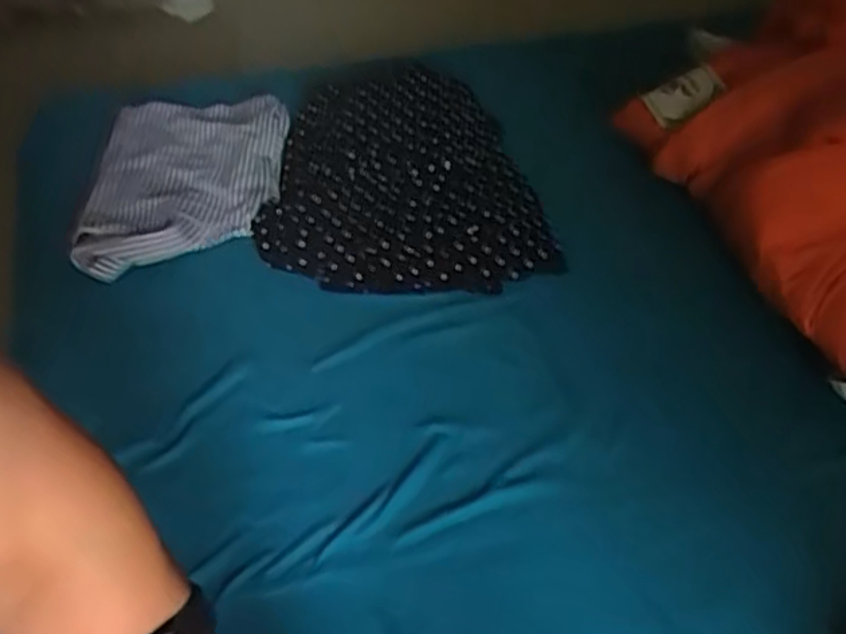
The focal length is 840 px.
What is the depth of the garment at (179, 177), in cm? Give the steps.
Opposite edges: (88, 194), (278, 193)
Real size ≈ 26.8 cm
Apparent size = sqrt((278 - 88)^2 + (194 - 193)^2) = 190 px
Distance from the camera = focal length * real size / apparent size = 840 * 26.8 / 190 = 118.5 cm
